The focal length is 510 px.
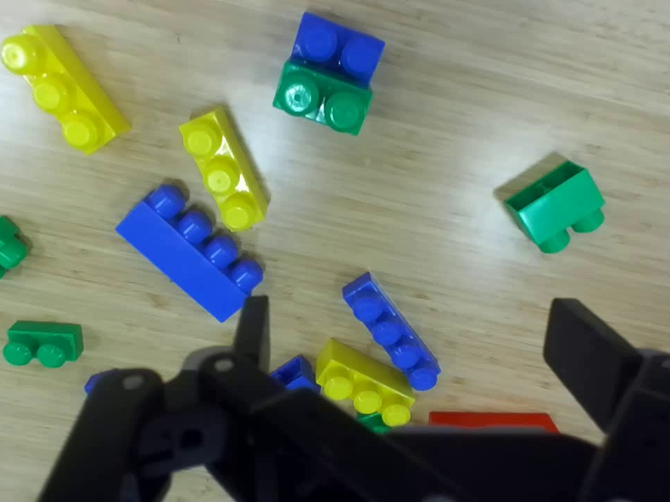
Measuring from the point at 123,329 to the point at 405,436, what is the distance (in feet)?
1.503

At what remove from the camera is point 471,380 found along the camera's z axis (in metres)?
0.545

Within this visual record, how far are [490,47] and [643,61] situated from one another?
0.125 m

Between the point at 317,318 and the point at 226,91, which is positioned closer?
the point at 226,91

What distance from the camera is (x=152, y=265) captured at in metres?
0.474

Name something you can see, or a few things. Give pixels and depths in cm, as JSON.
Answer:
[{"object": "four-stud blue brick", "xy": [391, 332], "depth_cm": 46.9}]

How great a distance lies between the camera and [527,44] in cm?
41.3

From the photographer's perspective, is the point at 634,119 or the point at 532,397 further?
the point at 532,397

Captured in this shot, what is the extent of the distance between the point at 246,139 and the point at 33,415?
38.1cm

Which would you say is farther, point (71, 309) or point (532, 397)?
point (532, 397)

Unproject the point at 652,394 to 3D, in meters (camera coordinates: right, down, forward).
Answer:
(0.061, 0.028, 0.101)

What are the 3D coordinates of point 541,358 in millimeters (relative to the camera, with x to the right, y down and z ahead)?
(214, 112, 538)

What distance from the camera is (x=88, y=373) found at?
20.34 inches

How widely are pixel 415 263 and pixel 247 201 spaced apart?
17.5 cm

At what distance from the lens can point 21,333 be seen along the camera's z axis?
0.473 m

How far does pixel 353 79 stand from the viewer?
1.177 ft

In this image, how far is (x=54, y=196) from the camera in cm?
44.6

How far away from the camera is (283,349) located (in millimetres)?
513
